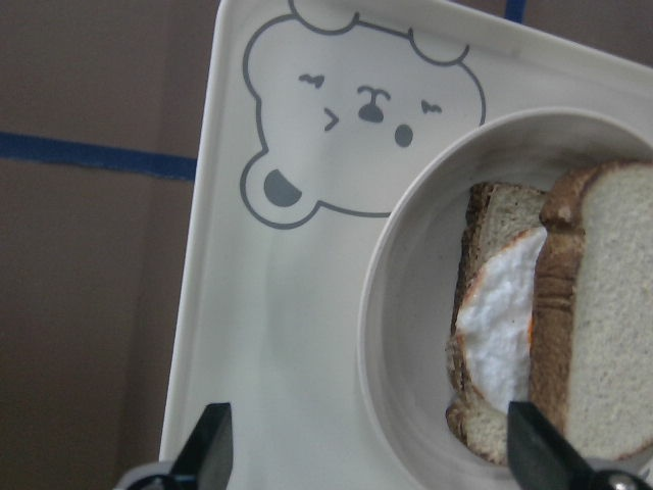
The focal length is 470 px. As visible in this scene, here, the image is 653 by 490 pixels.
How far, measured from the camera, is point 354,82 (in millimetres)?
213

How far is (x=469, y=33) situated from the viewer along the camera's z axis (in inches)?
8.76

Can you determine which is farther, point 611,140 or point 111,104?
point 611,140

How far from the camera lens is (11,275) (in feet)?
0.61

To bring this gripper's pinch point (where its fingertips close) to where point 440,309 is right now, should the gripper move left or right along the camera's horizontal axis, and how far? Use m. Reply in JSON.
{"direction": "right", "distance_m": 0.042}

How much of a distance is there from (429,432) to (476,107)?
0.532ft

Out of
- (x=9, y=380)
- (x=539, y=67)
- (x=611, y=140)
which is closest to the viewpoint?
(x=9, y=380)

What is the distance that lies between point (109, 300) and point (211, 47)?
11.4cm

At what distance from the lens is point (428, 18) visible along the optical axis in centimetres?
21.7

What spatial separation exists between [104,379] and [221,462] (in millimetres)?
89

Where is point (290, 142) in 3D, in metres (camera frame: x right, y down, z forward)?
(-0.018, -0.045, 0.207)

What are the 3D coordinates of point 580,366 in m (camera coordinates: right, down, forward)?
(0.102, 0.050, 0.193)

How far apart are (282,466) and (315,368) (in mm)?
48

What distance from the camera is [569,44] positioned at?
9.18 inches

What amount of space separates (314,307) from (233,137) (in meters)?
0.08

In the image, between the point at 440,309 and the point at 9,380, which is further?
the point at 440,309

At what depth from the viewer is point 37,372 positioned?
189 millimetres

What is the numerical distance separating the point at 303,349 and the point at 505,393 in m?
0.09

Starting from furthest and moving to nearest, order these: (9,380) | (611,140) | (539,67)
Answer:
(539,67), (611,140), (9,380)

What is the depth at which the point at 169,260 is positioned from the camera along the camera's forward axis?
0.655 feet

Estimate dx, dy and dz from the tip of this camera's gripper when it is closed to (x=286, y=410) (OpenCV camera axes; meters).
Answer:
(-0.032, 0.018, 0.055)

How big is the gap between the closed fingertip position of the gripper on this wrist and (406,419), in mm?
81

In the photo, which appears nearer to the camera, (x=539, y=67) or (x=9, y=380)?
(x=9, y=380)

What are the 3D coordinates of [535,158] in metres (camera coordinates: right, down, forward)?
(0.096, -0.040, 0.223)

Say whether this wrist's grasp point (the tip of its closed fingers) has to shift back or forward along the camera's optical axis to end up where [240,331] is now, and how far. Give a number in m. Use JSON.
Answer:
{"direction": "forward", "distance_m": 0.047}

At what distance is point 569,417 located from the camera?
190mm

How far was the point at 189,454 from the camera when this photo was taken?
0.12 meters
